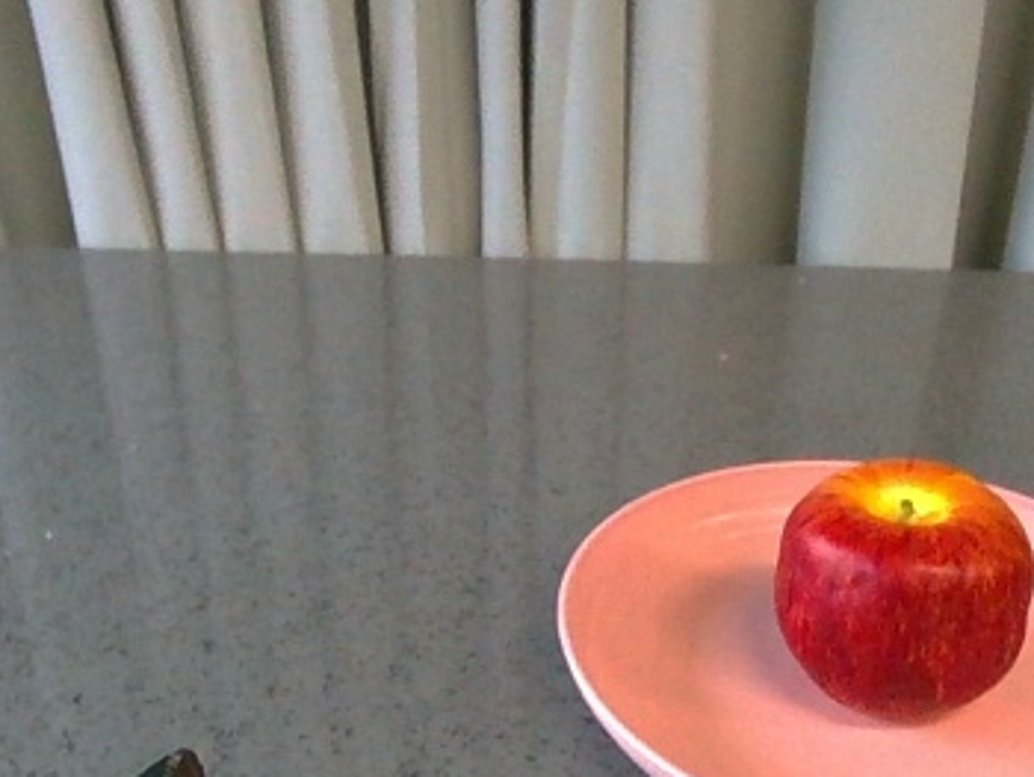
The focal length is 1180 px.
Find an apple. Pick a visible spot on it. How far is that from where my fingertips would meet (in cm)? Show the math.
Where the fingertips would meet: pixel (684, 767), depth ≈ 10.2 cm
Apple: pixel (908, 559), depth ≈ 30.3 cm
Ahead = object depth − fingertip depth = 30.3 − 10.2 = 20.1 cm
Right of the fingertips ≈ 7.5 cm
Down from the fingertips ≈ -1.1 cm
Straight-line distance = √(ahead² + right² + down²) = √(20.1² + 7.5² + (-1.1)²) = 21.5 cm
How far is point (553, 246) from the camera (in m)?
0.721
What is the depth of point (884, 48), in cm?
65.7
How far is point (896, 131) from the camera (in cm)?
68.1
